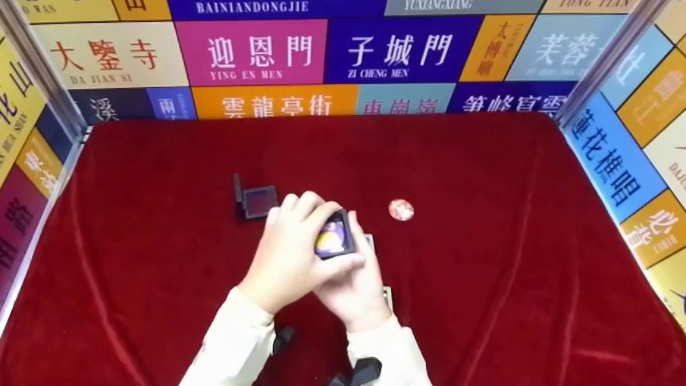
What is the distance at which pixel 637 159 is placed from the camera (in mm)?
900

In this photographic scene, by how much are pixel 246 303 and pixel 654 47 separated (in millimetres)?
912

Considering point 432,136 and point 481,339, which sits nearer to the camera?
point 481,339

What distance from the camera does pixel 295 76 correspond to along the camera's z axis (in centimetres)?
88.4

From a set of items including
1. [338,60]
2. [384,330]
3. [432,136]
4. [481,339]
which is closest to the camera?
[384,330]

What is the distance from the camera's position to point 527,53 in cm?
91.1

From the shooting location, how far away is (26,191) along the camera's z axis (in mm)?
751

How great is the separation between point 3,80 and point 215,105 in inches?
16.52

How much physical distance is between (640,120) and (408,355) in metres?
0.726

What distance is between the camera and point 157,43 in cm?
77.4

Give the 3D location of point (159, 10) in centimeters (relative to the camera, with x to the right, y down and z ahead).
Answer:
(-35.0, -35.0, 71.1)

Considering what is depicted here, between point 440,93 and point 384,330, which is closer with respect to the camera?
point 384,330

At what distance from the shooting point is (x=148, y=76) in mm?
834

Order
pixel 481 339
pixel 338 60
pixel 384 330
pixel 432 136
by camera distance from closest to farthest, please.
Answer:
1. pixel 384 330
2. pixel 481 339
3. pixel 338 60
4. pixel 432 136

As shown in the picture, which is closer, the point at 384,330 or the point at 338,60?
the point at 384,330

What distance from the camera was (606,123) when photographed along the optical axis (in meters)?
0.974

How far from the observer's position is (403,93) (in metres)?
0.969

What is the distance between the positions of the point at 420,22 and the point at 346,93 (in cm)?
22.2

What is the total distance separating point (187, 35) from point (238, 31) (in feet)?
0.345

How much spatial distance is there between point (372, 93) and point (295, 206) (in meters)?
0.529

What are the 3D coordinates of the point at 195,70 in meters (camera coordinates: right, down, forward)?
(-0.327, -0.270, 0.840)

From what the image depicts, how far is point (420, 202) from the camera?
2.765 ft

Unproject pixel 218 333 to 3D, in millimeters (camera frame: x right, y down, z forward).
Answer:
(-144, 161, 453)
